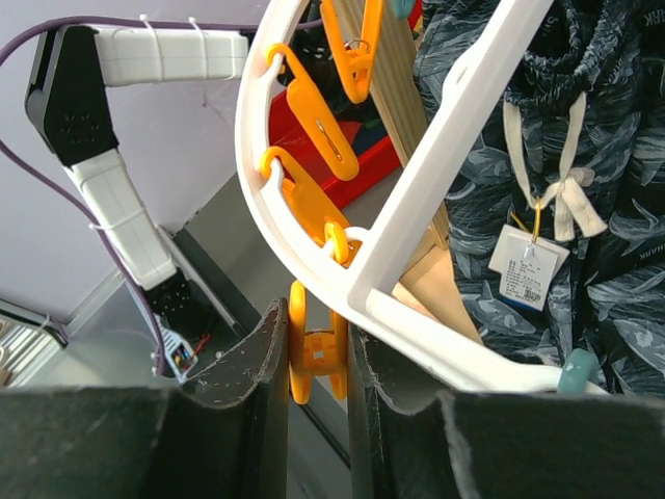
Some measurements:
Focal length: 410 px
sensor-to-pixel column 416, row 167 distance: 0.103 m.
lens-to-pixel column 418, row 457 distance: 0.039 m.
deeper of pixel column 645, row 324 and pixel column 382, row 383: Pixel column 645, row 324.
